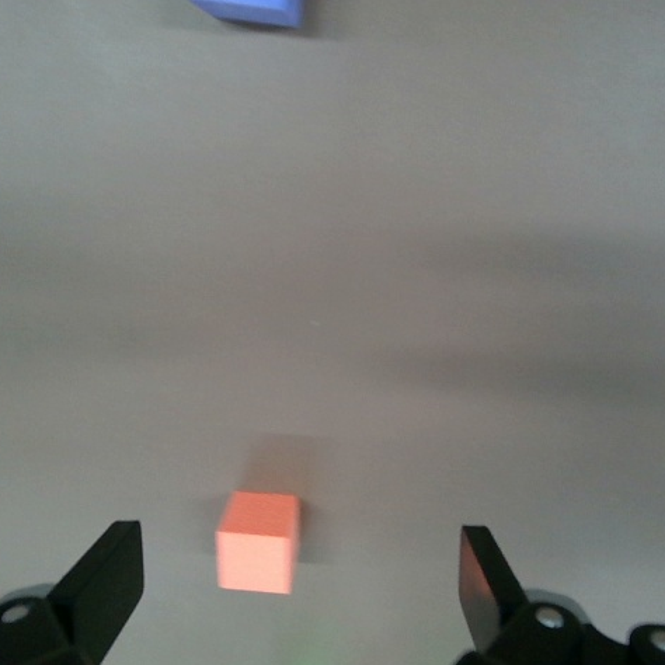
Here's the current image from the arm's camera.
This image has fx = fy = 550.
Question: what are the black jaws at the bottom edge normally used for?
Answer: gripping and picking up objects

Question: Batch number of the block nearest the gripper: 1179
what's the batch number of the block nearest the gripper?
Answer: 1179

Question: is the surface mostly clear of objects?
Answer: Yes, most of the surface is empty.

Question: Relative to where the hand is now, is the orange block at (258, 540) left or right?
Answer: Left for the orange block at (258, 540).

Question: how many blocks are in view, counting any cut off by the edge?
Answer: There are two blocks.

